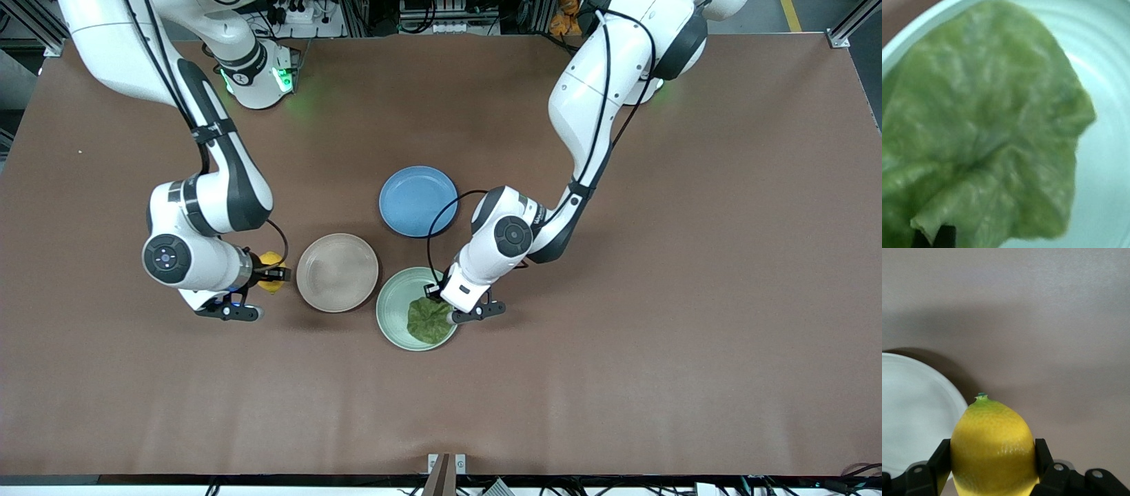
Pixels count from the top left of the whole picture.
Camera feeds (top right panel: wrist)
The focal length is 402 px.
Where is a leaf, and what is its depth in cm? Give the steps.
Position in the image: (982, 131)
Endpoints: (957, 233), (1015, 5)
Size in the image = √((1015 - 957)² + (233 - 5)²) = 235 px
Real size ≈ 9.2 cm
Distance = focal length · real size / size in the image = 402 · 9.2 / 235 = 15.7 cm
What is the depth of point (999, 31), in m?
0.161
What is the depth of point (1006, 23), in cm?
16.0
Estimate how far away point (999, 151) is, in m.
0.165
